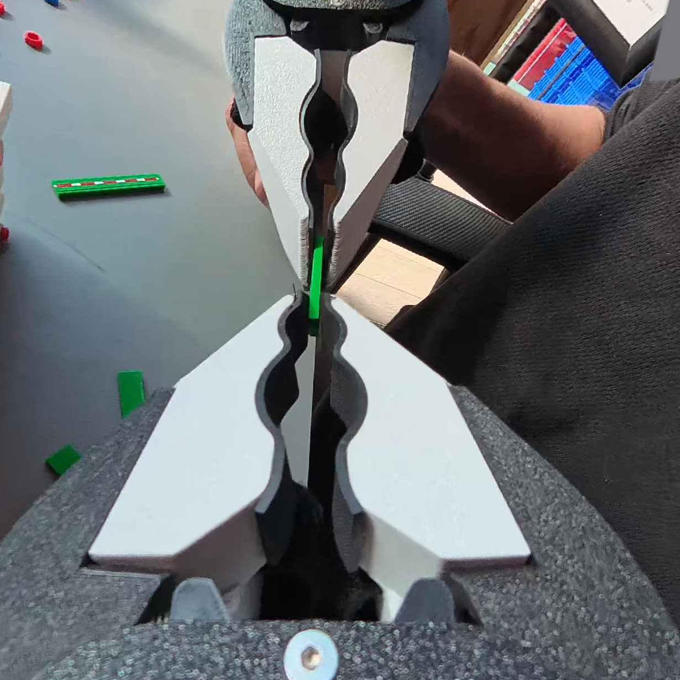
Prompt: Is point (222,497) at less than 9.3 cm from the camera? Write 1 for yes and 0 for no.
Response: 1

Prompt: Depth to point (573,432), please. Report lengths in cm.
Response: 19 cm

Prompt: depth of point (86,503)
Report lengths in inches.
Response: 3 in

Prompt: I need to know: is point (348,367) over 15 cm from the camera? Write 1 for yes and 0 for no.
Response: 0

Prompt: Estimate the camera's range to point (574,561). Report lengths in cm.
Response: 6 cm

